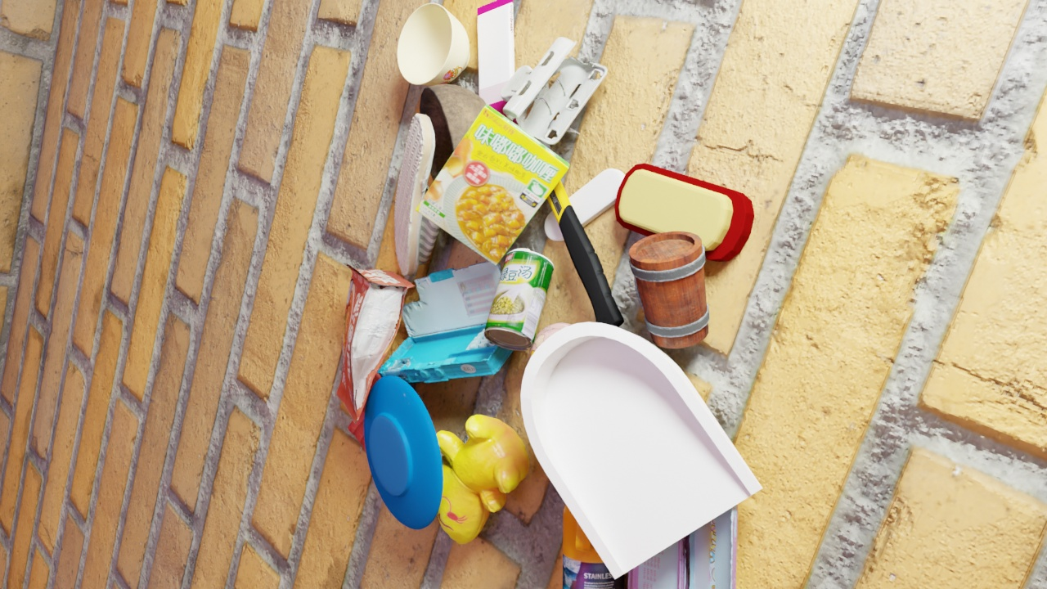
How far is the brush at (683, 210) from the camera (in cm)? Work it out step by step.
Opposite edges: (618, 190), (750, 234)
True size across the line of sight ≈ 16.3 cm
Size in the image = √((750 − 618)² + (234 − 190)²) = 139 px
Focal length ≈ 750 px
Depth = focal length × true size / size in the image = 750 × 16.3 / 139 = 87.9 cm
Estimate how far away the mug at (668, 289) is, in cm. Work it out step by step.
Opposite edges: (665, 232), (677, 349)
True size across the line of sight ≈ 13.3 cm
Size in the image = √((677 − 665)² + (349 − 232)²) = 118 px
Depth = focal length × true size / size in the image = 750 × 13.3 / 118 = 84.5 cm
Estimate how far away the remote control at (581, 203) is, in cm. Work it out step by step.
Opposite edges: (545, 234), (624, 174)
True size across the line of sight ≈ 13.0 cm
Size in the image = √((624 − 545)² + (234 − 174)²) = 99 px
Depth = focal length × true size / size in the image = 750 × 13.0 / 99 = 98.5 cm
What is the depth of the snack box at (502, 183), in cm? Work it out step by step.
Opposite edges: (529, 134), (456, 239)
True size across the line of sight ≈ 16.5 cm
Size in the image = √((529 − 456)² + (239 − 134)²) = 128 px
Depth = focal length × true size / size in the image = 750 × 16.5 / 128 = 96.7 cm
